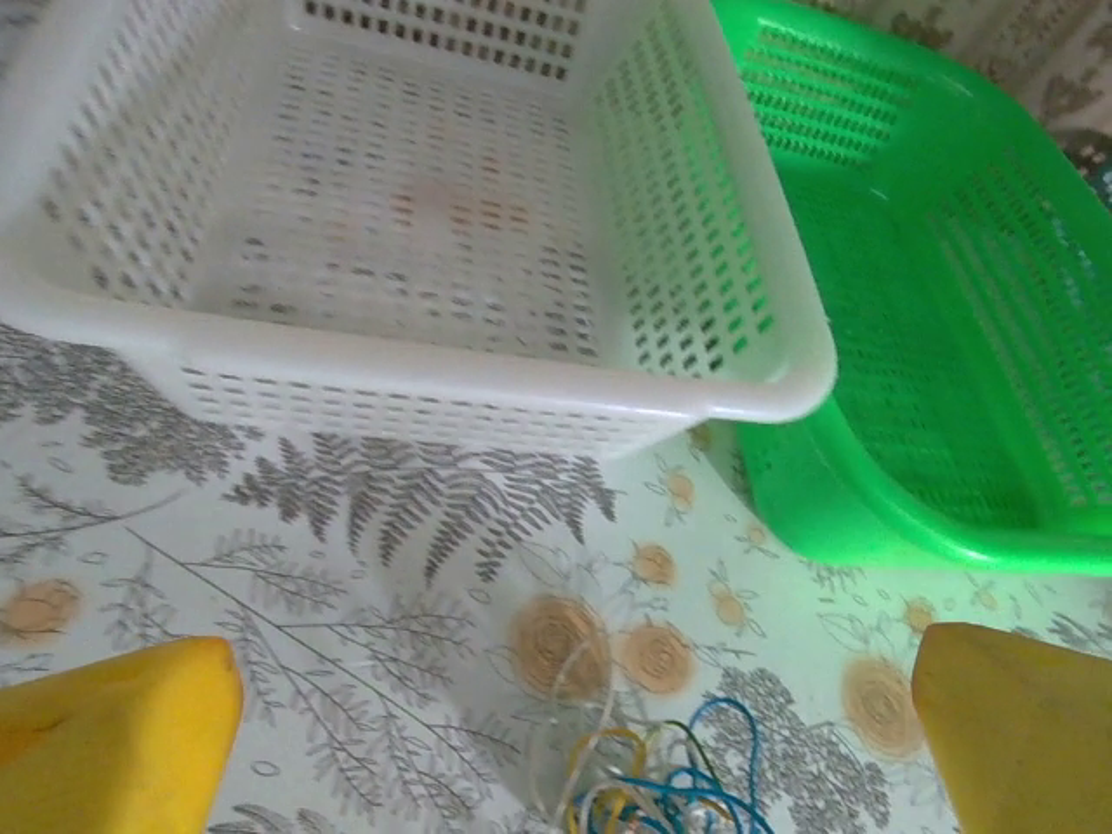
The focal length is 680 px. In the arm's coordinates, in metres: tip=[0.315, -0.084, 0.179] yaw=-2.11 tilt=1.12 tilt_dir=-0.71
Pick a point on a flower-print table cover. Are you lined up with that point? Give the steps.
Flower-print table cover: pixel (403, 591)
Spot straight below the gripper: (413, 807)
Gap right in the image ≈ -0.013 m
Gap up in the image ≈ 0.070 m
Image right, in the arm's axes = (cos(yaw), sin(yaw)) = (cos(-2.11), sin(-2.11)) = (-0.513, -0.858)
Image up, in the arm's axes = (-sin(yaw), cos(yaw)) = (0.858, -0.513)
Move = gap right * image right + gap up * image up = -0.013 * (-0.513, -0.858) + 0.070 * (0.858, -0.513) = (0.067, -0.025) m
Target = tip + move = (0.315, -0.084) + (0.067, -0.025) = (0.382, -0.109) m
Length of the move = sqrt(0.067^2 + (-0.025)^2) = 0.072 m
Lined up (within 0.02 m)? 0.072 >= 0.02, so no
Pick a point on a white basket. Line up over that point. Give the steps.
White basket: pixel (454, 221)
Spot straight below the gripper: (413, 807)
Gap right in the image ≈ -0.015 m (measured in the arm's xy plane; from this camera angle, the point appears right of the landing spot)
Gap up in the image ≈ 0.270 m
Image right, in the arm's axes = (cos(yaw), sin(yaw)) = (cos(-2.11), sin(-2.11)) = (-0.513, -0.858)
Image up, in the arm's axes = (-sin(yaw), cos(yaw)) = (0.858, -0.513)
Move = gap right * image right + gap up * image up = -0.015 * (-0.513, -0.858) + 0.270 * (0.858, -0.513) = (0.239, -0.126) m
Target = tip + move = (0.315, -0.084) + (0.239, -0.126) = (0.554, -0.210) m
Length of the move = sqrt(0.239^2 + (-0.126)^2) = 0.270 m
Lined up before the move (within 0.02 m)? 0.270 >= 0.02, so no
